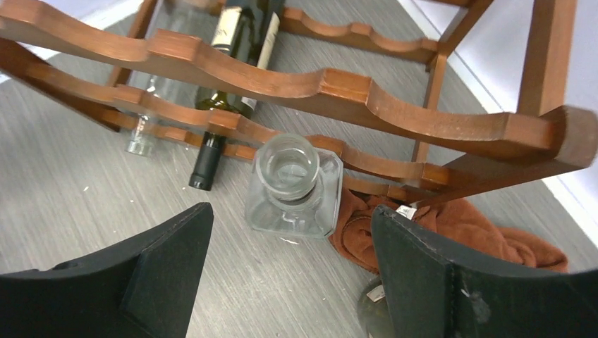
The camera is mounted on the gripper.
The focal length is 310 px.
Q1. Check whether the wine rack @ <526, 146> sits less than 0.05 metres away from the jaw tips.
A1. No

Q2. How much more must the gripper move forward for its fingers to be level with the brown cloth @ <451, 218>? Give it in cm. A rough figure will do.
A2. Approx. 11 centimetres

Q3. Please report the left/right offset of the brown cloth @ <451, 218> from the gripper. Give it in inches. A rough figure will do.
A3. Right by 8 inches

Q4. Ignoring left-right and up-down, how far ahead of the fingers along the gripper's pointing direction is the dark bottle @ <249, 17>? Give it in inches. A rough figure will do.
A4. Approx. 12 inches

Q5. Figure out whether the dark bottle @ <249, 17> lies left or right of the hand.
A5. Left

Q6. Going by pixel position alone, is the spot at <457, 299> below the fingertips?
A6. Yes

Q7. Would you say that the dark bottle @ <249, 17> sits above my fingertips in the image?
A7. Yes

